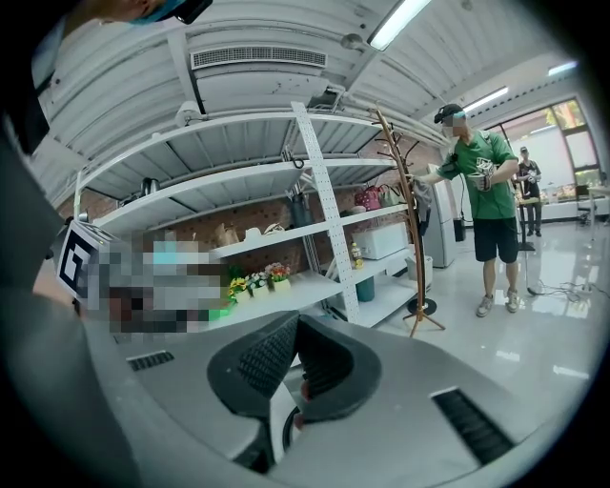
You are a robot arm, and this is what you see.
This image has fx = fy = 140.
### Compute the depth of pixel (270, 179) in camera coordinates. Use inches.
37.5 inches.

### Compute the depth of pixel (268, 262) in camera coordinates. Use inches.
55.9 inches.

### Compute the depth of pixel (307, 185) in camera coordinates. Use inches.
53.0 inches.

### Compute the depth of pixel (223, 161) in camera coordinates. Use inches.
46.0 inches.

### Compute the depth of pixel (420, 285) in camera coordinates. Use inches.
32.7 inches.

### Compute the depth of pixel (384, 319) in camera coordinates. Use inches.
46.8 inches.

